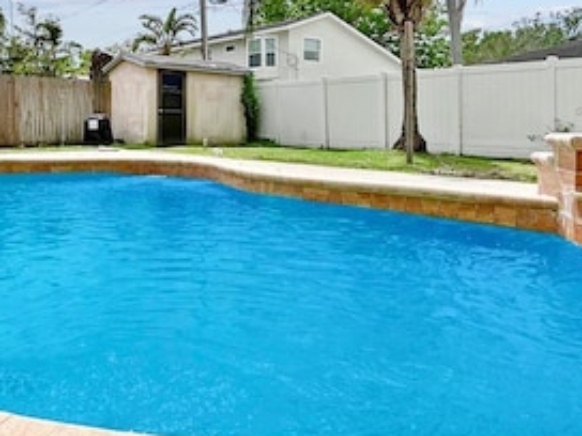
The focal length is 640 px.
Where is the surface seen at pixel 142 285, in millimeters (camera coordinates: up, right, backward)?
(-548, -1291, -5494)

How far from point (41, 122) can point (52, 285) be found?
39.3 feet

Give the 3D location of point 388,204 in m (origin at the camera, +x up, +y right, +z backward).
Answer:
(0.23, 1.20, -8.33)

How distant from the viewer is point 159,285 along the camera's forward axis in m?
5.52

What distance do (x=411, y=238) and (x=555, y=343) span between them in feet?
8.97

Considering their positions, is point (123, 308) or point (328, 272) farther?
point (328, 272)

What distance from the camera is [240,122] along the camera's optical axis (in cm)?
1841

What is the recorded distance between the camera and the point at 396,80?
14.4 m

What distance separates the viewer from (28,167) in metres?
11.7

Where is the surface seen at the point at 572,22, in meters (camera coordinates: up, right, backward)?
(13.41, 18.73, -43.66)

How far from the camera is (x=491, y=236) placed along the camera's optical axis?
714 cm

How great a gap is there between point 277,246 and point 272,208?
1968 millimetres

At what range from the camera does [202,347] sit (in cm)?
423

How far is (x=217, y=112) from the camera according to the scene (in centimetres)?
1766

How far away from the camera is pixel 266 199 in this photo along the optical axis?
30.3 ft

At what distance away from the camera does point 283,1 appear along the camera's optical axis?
91.4 ft

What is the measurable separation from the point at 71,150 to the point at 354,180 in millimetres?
8180

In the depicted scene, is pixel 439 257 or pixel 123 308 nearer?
pixel 123 308

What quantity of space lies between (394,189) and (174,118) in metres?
9.95

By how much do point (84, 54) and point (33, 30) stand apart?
276 cm
